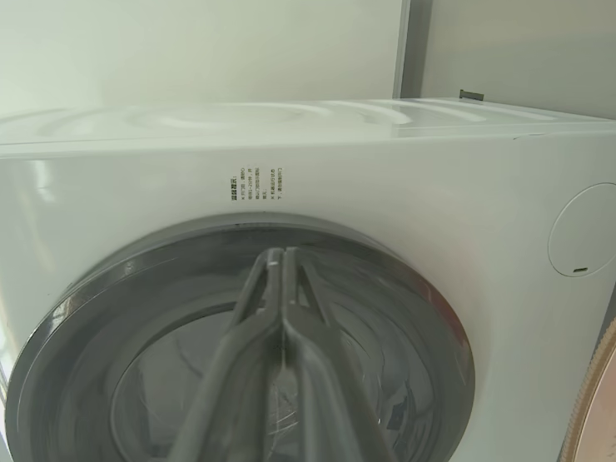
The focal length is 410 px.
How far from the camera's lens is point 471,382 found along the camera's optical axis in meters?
0.475

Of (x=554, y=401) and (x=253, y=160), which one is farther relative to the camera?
(x=554, y=401)

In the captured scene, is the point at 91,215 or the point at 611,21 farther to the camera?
the point at 611,21

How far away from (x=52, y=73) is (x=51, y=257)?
637 mm

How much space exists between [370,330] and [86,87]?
2.573 feet

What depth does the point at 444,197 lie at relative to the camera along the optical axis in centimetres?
42.1

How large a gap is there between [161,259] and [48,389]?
0.594 feet

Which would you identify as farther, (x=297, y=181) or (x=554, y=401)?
(x=554, y=401)

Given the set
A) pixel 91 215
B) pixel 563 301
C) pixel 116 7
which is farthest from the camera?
pixel 116 7

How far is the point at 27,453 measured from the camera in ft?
1.305

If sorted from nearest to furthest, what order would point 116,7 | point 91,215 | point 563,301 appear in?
point 91,215, point 563,301, point 116,7

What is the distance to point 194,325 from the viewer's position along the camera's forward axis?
0.427 metres

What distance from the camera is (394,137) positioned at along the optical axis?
400mm

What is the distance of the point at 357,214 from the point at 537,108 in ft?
1.391

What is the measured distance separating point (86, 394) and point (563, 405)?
0.593 m

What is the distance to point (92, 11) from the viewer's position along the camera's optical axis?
80.9 centimetres

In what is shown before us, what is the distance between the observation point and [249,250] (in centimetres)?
38.1

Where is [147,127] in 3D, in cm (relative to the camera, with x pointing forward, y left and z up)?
(45.3, 17.7, 11.4)

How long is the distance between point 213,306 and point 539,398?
0.443m

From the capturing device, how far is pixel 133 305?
0.384 metres

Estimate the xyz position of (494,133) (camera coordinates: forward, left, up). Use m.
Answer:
(0.418, -0.186, 0.098)

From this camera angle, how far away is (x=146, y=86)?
87.1 cm

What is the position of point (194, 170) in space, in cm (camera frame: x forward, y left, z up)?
(37.5, 10.4, 5.5)
